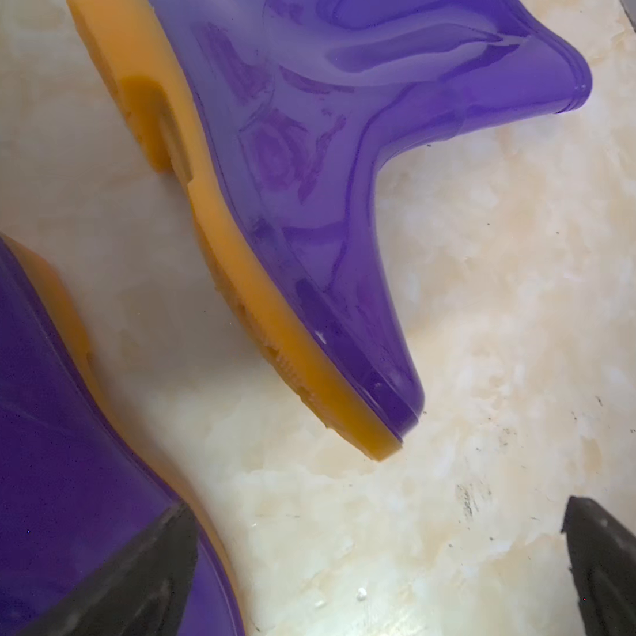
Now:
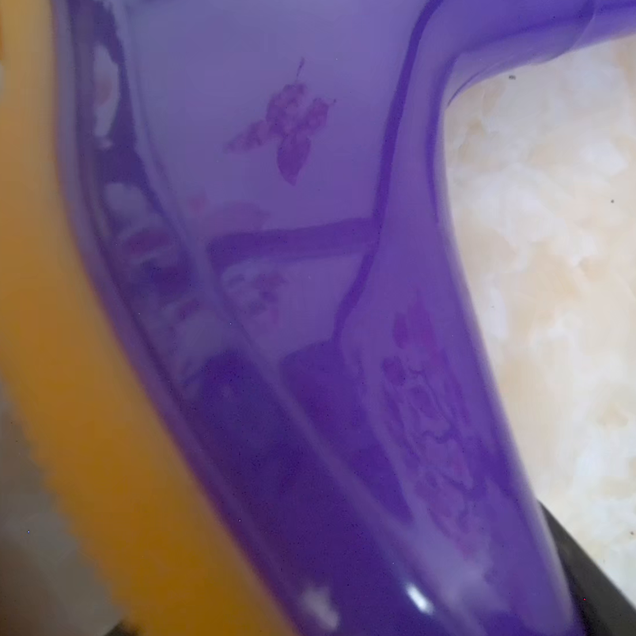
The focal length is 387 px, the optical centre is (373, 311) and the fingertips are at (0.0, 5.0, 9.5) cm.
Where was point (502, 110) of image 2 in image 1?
[421, 166]
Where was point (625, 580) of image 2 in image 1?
[483, 445]
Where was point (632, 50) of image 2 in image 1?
[507, 131]
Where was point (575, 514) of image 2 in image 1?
[455, 405]
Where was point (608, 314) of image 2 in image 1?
[482, 292]
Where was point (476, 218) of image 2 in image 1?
[403, 230]
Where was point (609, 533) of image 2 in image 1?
[476, 417]
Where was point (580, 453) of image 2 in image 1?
[460, 371]
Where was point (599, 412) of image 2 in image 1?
[473, 348]
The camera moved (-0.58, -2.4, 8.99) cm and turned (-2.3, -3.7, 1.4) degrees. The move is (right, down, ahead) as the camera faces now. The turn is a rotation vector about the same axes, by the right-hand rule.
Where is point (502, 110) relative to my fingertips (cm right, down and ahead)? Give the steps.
Same point in image 1: (421, 166)
Lens distortion: small
Without the rotation = (421, 166) rotated by (2.3, 3.7, -1.4) degrees = (444, 145)
Disparity in x = 444 − 502 = -58 px
Pixels from centre = 444 − 373 = 71 px
Depth = (focal length × move right − pixels from centre × move ahead) / disparity = (387 × (-0.58) − 71 × 8.99) / (-58) = (-224.46 − 638.29) / (-58) = -862.75 / (-58) = 14.9 cm
Right of the camera ≈ 4.9 cm
Down from the camera ≈ -7.2 cm
Offset = (right, down, depth) − fingertips = (4.9, -7.2, 14.9) − (0.0, 5.0, 9.5) = (4.9, -12.2, 5.4) cm
Between the fingers? no
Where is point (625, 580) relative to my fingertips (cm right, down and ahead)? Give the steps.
Same point in image 1: (483, 445)
Lens distortion: small
Without the rotation = (483, 445) rotated by (2.3, 3.7, -1.4) degrees = (512, 427)
Disparity in y = 427 − 580 = -153 px
Pixels from centre = 427 − 311 = 116 px
Depth = (focal length × move down − pixels from centre × move ahead) / disparity = (387 × (-2.4) − 116 × 8.99) / (-153) = (-928.8 − 1042.84) / (-153) = -1971.64 / (-153) = 12.9 cm
Right of the camera ≈ 8.4 cm
Down from the camera ≈ 8.4 cm
Offset = (right, down, depth) − fingertips = (8.4, 8.4, 12.9) − (0.0, 5.0, 9.5) = (8.4, 3.4, 3.4) cm
Between the fingers? no
